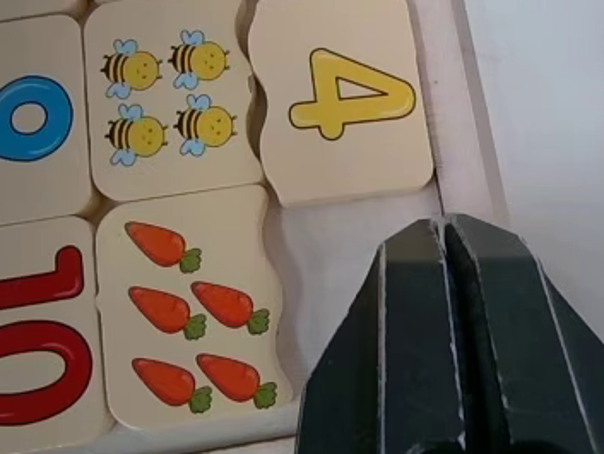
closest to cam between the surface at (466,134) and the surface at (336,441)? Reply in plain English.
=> Out of the surface at (466,134) and the surface at (336,441), closest to the camera is the surface at (336,441).
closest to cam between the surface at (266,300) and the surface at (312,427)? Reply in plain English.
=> Out of the surface at (266,300) and the surface at (312,427), closest to the camera is the surface at (312,427).
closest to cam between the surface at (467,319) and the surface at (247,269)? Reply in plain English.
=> Out of the surface at (467,319) and the surface at (247,269), closest to the camera is the surface at (467,319).
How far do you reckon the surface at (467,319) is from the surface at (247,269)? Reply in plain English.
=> From the surface at (467,319) to the surface at (247,269) it is 0.044m.
